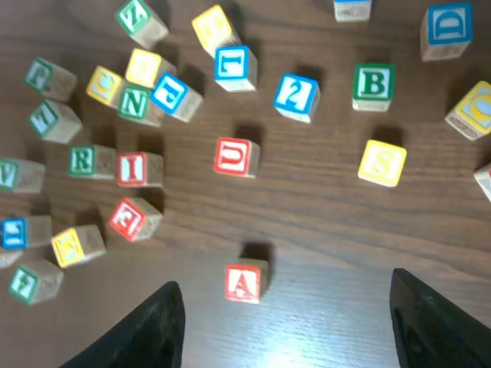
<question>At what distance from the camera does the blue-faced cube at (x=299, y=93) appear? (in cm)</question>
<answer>The blue-faced cube at (x=299, y=93) sits about 27.2 centimeters away.</answer>
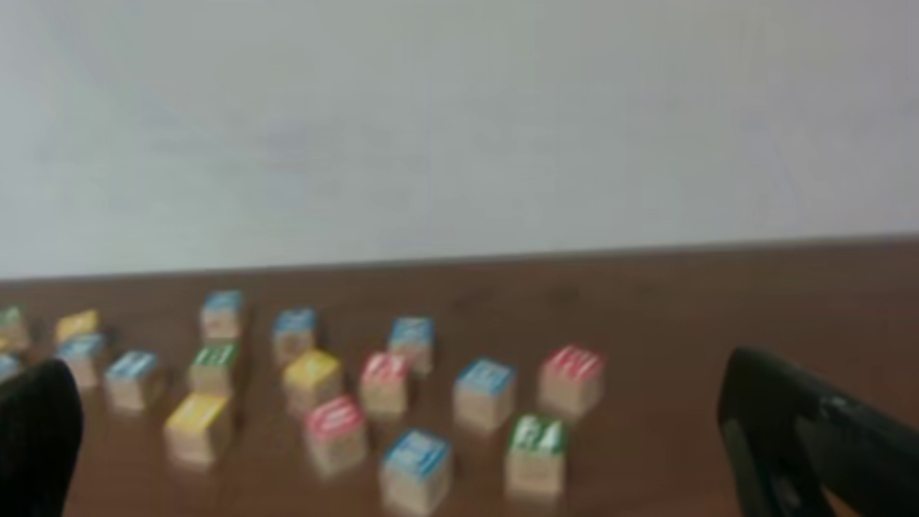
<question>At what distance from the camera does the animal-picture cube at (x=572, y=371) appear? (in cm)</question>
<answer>The animal-picture cube at (x=572, y=371) sits about 42.3 centimeters away.</answer>
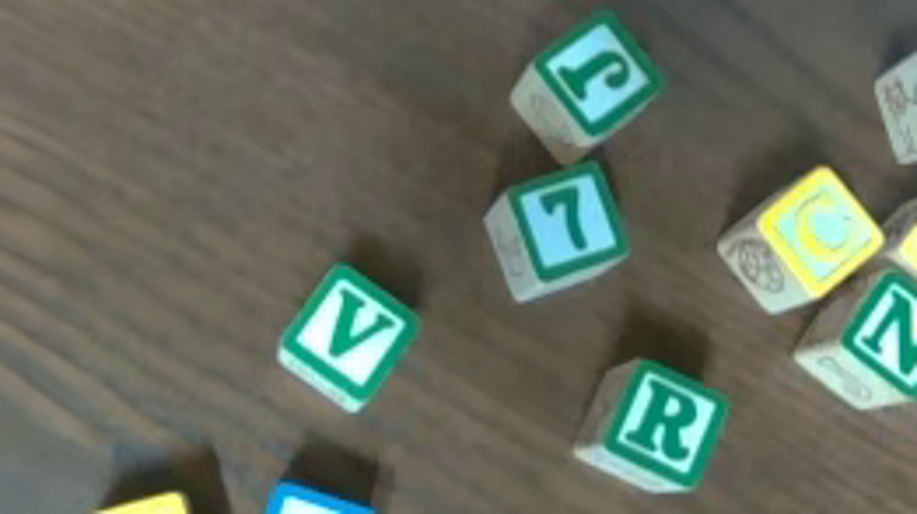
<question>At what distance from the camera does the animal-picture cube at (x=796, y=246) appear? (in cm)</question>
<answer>The animal-picture cube at (x=796, y=246) sits about 33.4 centimeters away.</answer>
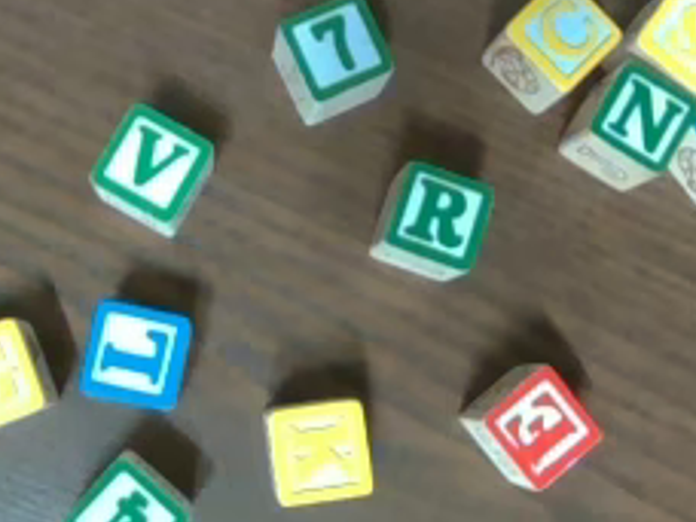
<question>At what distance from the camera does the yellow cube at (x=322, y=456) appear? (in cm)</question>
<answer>The yellow cube at (x=322, y=456) sits about 31.4 centimeters away.</answer>
